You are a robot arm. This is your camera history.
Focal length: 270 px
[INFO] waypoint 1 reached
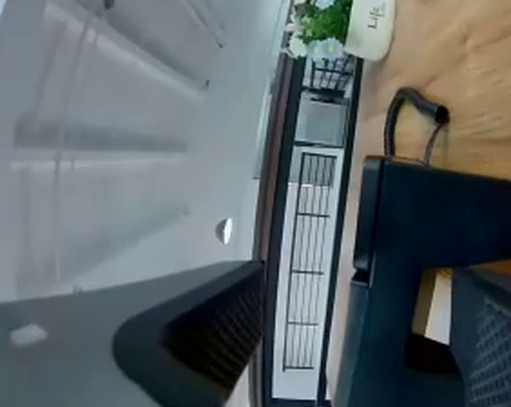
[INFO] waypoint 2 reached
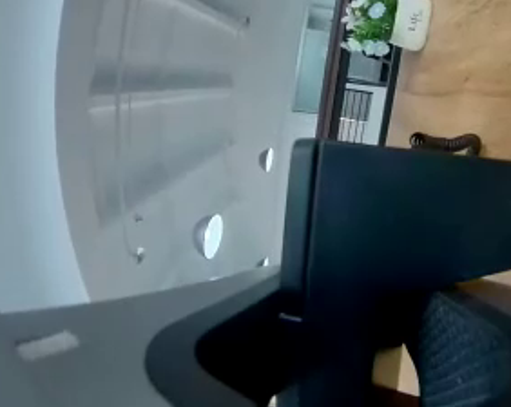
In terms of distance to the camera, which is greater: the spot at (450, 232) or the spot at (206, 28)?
spot at (206, 28)
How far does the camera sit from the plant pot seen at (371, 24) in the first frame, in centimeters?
34.6
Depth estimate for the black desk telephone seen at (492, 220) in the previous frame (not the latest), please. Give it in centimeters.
7.3
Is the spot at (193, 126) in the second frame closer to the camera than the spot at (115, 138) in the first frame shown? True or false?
False.
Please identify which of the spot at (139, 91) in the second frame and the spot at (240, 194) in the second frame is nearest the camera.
spot at (139, 91) in the second frame
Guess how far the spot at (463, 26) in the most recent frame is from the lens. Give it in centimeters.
26.6
